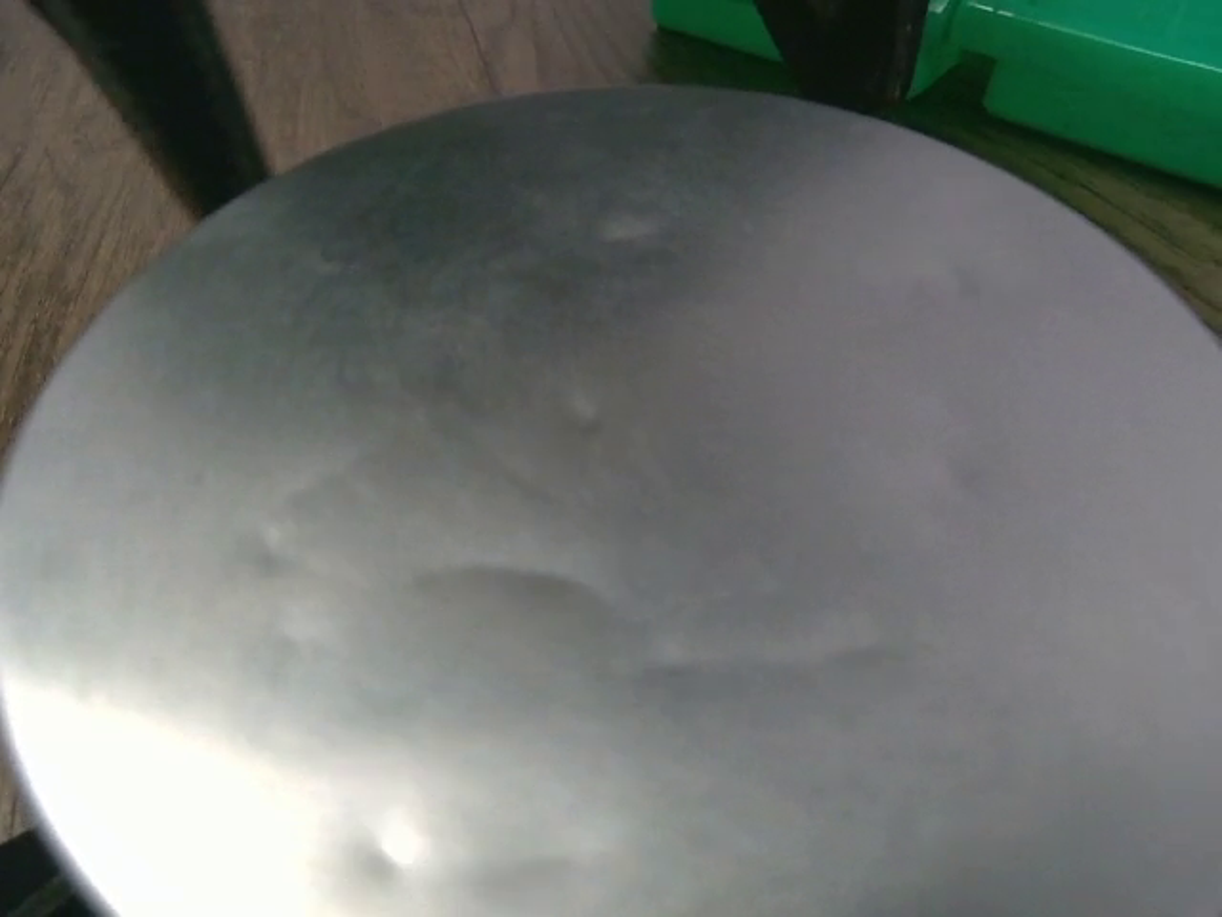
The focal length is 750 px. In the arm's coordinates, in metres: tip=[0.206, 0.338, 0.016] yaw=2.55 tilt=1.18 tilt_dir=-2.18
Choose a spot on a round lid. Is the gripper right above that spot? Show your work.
Round lid: at (621, 501)
Where the gripper would land: (619, 727)
Gap right in the image ≈ -0.002 m
Gap up in the image ≈ -0.008 m (measured in the arm's xy plane; from this camera angle, the point appears above the landing spot)
Image right, in the arm's axes = (cos(yaw), sin(yaw)) = (cos(2.55), sin(2.55)) = (-0.830, 0.558)
Image up, in the arm's axes = (-sin(yaw), cos(yaw)) = (-0.558, -0.830)
Move = gap right × image right + gap up × image up = -0.002 × (-0.830, 0.558) + (-0.008) × (-0.558, -0.830) = (0.006, 0.006) m
Goal = tip + move = (0.206, 0.338) + (0.006, 0.006) = (0.212, 0.344) m
Distance to move = √(0.006² + 0.006²) = 0.008 m
Lined up (within 0.02 m)? 0.008 < 0.02, so yes
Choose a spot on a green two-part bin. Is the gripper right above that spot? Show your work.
Green two-part bin: at (1117, 77)
Where the gripper would land: (619, 727)
Gap right in the image ≈ 0.117 m
Gap up in the image ≈ 0.145 m
Image right, in the arm's axes = (cos(yaw), sin(yaw)) = (cos(2.55), sin(2.55)) = (-0.830, 0.558)
Image up, in the arm's axes = (-sin(yaw), cos(yaw)) = (-0.558, -0.830)
Move = gap right × image right + gap up × image up = 0.117 × (-0.830, 0.558) + 0.145 × (-0.558, -0.830) = (-0.178, -0.055) m
Goal = tip + move = (0.206, 0.338) + (-0.178, -0.055) = (0.028, 0.283) m
Distance to move = √((-0.178)² + (-0.055)²) = 0.186 m
Lined up (within 0.02 m)? 0.186 ≥ 0.02, so no
